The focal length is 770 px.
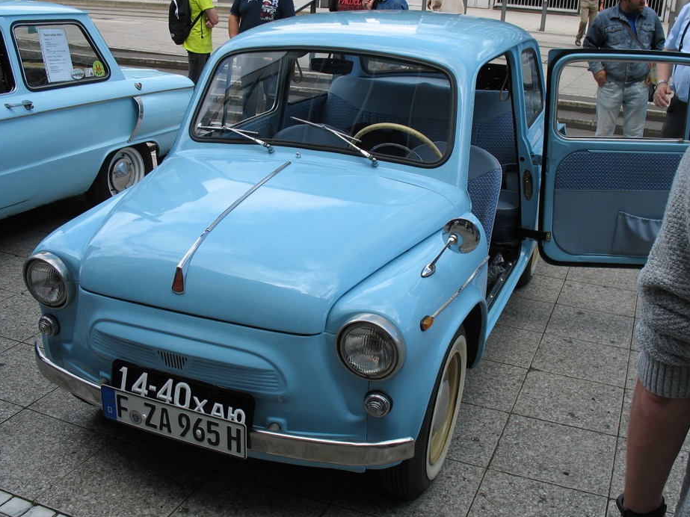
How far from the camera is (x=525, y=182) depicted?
178 inches

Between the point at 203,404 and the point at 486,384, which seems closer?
the point at 203,404

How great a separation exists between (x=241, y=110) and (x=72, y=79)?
2426 mm

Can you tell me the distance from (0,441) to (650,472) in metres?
2.90

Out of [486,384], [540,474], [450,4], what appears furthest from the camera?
[450,4]

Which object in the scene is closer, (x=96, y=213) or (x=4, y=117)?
(x=96, y=213)

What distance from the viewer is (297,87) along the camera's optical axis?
442 centimetres

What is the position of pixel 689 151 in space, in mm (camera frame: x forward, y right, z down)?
(1294, 584, -182)

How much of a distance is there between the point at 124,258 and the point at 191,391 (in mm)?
580

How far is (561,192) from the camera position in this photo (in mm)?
4364

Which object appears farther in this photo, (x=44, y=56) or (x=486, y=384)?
(x=44, y=56)

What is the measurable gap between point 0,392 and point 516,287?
3272 mm

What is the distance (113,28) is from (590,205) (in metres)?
16.3

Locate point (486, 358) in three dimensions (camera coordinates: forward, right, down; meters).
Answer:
(4.36, 0.80, 0.57)

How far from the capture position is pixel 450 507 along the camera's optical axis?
3.12 meters

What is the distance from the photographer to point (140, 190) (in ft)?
11.8

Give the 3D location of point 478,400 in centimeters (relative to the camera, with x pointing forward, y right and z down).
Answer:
(392, 68, 72)

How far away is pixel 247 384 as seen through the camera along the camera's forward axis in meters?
2.77

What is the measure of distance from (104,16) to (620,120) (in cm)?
1681

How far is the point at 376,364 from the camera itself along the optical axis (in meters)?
2.66

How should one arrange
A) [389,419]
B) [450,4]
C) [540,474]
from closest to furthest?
1. [389,419]
2. [540,474]
3. [450,4]

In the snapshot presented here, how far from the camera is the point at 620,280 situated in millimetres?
5590

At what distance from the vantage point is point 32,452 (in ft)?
11.0
